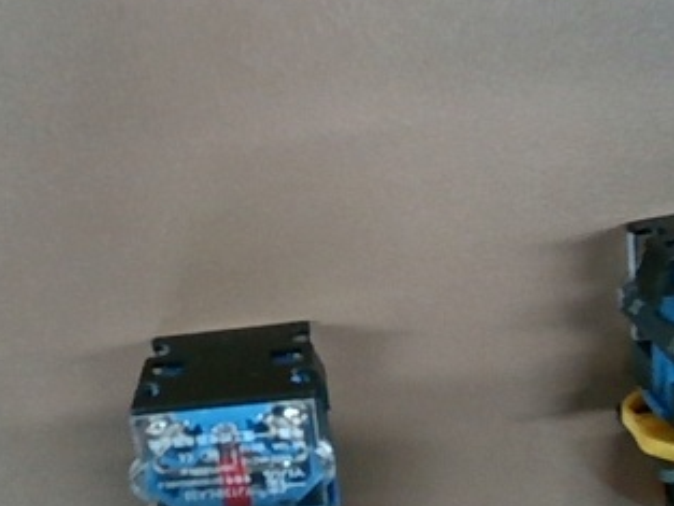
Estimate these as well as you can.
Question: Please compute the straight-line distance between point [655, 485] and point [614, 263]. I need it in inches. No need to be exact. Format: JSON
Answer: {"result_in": 2}

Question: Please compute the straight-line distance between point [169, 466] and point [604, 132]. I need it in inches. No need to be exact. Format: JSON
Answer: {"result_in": 4}

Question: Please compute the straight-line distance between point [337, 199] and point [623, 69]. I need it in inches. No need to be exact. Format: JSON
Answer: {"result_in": 2}

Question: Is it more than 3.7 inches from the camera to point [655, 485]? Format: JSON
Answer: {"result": true}

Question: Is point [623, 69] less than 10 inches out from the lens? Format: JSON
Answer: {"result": true}

